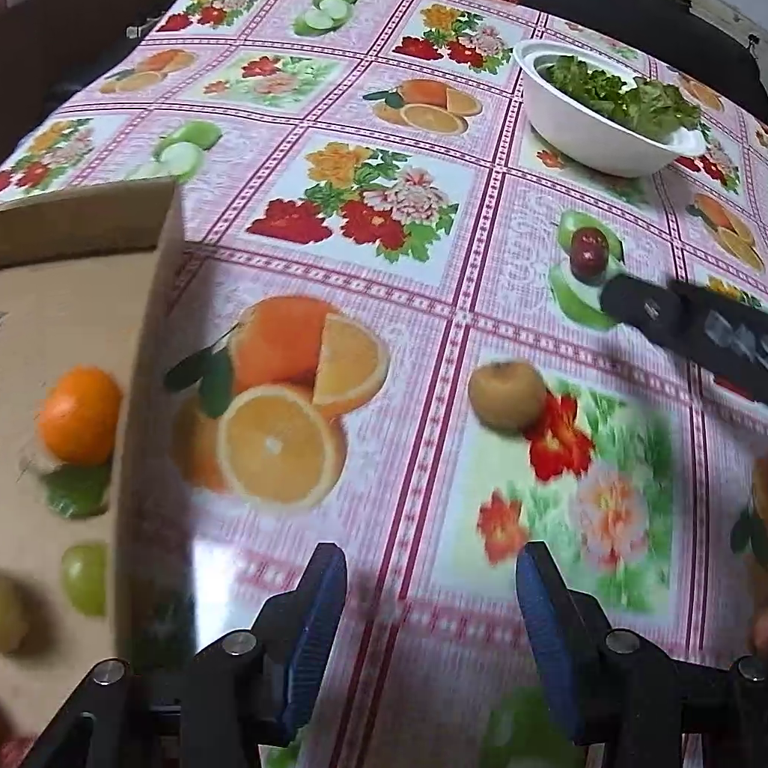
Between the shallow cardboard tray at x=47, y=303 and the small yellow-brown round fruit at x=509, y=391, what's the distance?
20.6 cm

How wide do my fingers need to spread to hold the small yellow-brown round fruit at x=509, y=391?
2.7 cm

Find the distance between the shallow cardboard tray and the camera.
15.0 cm

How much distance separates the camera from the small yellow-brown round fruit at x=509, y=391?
15.5 cm

